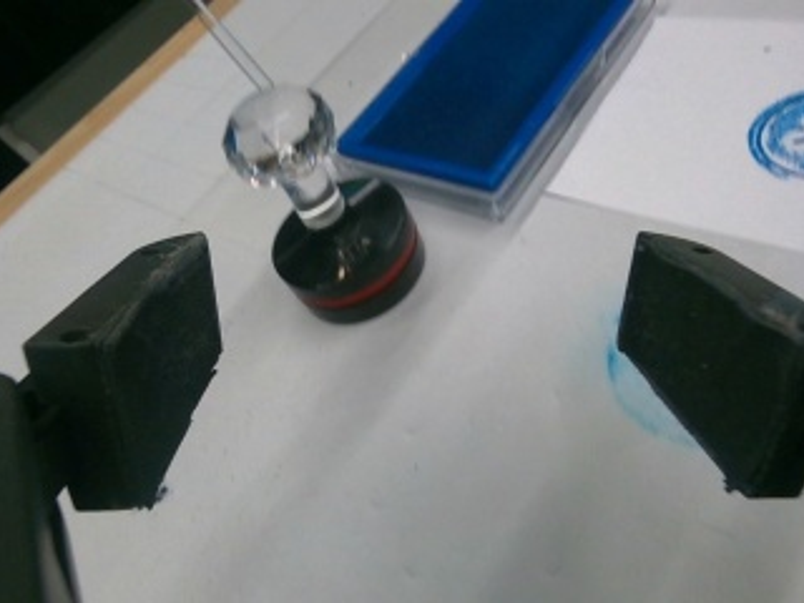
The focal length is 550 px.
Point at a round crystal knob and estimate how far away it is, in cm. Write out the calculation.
Position in the image: (280, 139)
Edges: (231, 165), (326, 153)
Size in the image = sqrt((326 - 231)**2 + (165 - 153)**2) = 96 px
True size ~ 2.8 cm
Depth = focal length * true size / size in the image = 550 * 2.8 / 96 = 16.0 cm
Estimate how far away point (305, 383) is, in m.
0.194
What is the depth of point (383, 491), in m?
0.162
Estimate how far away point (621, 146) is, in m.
0.204
